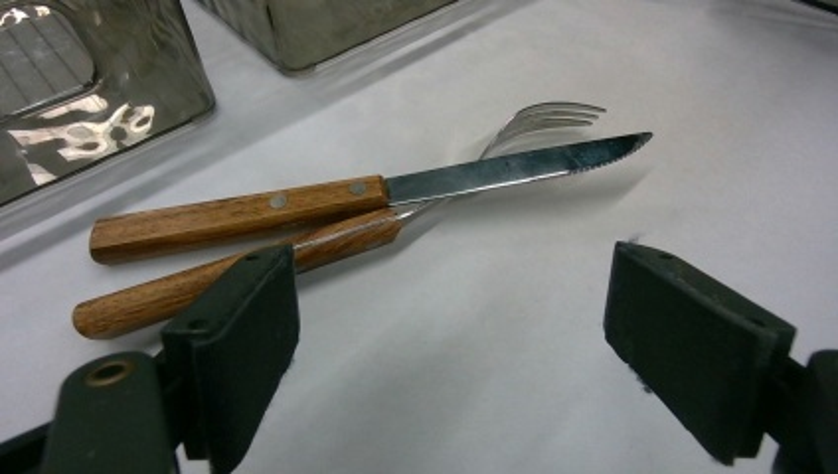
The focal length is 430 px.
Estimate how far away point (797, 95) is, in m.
0.228
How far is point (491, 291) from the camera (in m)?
0.149
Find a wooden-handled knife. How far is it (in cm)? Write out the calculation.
Position in the image: (346, 198)
Endpoints: (89, 244), (641, 147)
Size in the image = √((641 − 89)² + (244 − 147)²) = 560 px
Actual size ≈ 19.9 cm
Distance = focal length × actual size ÷ size in the image = 430 × 19.9 ÷ 560 = 15.3 cm
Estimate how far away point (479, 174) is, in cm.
15.8
